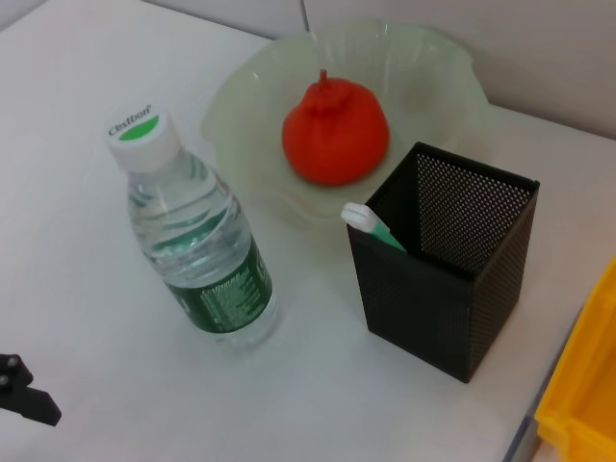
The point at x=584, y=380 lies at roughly 0.268 m from the camera.
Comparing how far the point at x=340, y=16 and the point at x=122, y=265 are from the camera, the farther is the point at x=340, y=16.
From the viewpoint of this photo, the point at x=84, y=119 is 0.586 m away.
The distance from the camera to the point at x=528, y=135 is 0.464 m.
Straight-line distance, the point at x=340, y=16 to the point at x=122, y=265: 0.294 m.
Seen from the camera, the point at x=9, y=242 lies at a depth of 0.496 m.
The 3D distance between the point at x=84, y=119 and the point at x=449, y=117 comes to 0.362 m.
